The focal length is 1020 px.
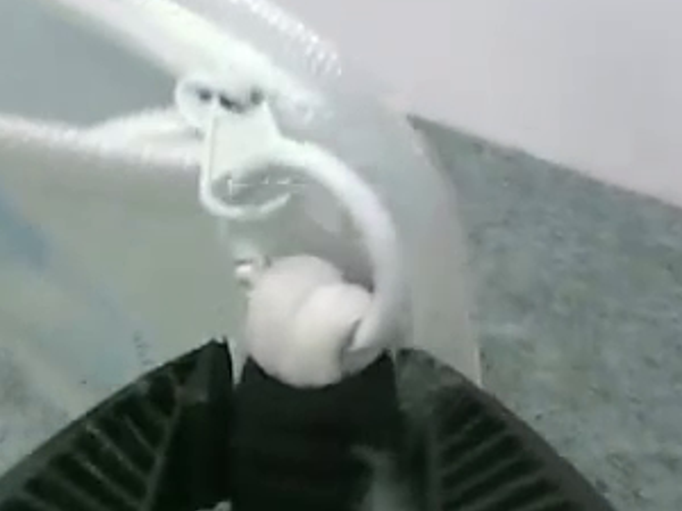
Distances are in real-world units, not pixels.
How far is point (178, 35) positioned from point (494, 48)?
0.39m

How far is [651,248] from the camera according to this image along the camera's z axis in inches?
16.95

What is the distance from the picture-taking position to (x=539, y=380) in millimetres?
361

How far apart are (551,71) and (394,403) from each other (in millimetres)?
384

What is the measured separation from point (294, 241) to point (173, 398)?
24 mm

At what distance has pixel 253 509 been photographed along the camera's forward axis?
126 mm

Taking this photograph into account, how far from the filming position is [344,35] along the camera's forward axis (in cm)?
54.2

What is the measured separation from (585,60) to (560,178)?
57mm

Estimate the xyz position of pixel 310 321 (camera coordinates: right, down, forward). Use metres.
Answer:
(-0.004, 0.008, 0.124)

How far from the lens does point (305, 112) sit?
0.12 m

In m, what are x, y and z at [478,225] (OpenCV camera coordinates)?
(0.058, -0.013, 0.434)

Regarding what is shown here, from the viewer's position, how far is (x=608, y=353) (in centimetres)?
37.5

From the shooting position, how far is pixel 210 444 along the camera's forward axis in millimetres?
123

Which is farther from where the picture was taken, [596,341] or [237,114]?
[596,341]

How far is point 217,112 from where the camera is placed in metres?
0.13

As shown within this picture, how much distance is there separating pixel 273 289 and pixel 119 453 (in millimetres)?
28

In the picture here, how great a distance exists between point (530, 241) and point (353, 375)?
1.021 ft

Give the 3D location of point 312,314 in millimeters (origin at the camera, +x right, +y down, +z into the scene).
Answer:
(-3, 7, 124)

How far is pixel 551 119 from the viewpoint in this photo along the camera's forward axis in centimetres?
49.6
